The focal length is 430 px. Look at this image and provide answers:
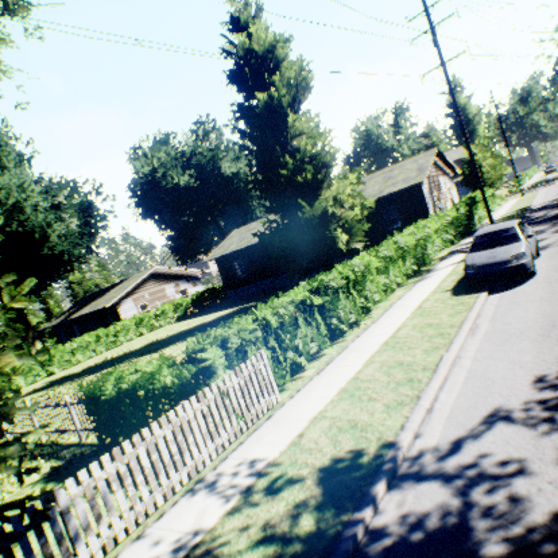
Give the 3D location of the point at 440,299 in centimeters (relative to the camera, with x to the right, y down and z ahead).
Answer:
(520, 67, 1418)

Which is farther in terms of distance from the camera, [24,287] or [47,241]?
[47,241]

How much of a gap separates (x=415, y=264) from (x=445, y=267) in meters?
1.35

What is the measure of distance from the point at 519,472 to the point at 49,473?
396 inches

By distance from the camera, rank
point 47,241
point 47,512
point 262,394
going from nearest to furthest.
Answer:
point 47,512 → point 262,394 → point 47,241

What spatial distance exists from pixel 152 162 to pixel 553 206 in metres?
40.8

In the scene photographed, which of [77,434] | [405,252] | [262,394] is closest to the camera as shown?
[262,394]

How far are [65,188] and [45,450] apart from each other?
31.2 m

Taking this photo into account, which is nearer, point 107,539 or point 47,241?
point 107,539

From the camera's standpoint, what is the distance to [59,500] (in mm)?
5724

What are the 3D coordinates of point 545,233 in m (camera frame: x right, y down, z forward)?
(12.34, -2.12, 20.51)

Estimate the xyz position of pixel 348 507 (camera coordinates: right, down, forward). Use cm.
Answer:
(84, 280, 530)

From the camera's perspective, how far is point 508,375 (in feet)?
25.0

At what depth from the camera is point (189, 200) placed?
5327 centimetres

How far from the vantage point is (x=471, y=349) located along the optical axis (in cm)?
938

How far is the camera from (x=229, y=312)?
33189 millimetres

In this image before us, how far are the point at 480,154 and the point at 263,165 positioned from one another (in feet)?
77.1

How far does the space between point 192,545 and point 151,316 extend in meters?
35.0

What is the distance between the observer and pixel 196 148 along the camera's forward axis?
54517 mm

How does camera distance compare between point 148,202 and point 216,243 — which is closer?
point 148,202

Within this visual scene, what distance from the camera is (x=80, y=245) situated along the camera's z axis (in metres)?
46.9

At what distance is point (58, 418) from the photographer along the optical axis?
12763 millimetres

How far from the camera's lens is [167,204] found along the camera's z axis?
51.1 meters
